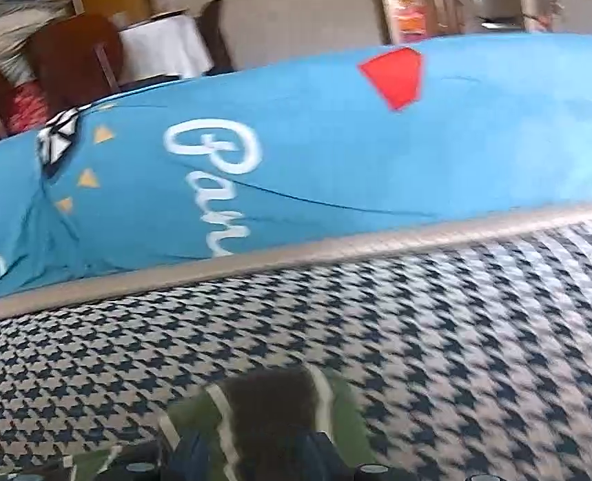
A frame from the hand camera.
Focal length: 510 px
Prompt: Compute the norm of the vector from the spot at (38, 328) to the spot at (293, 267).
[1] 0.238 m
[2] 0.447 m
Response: [1]

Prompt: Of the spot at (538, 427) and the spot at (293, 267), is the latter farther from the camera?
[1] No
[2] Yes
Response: [2]

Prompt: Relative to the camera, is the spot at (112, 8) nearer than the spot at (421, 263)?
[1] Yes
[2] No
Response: [2]

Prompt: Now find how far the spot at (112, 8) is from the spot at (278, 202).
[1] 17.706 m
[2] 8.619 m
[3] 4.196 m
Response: [3]

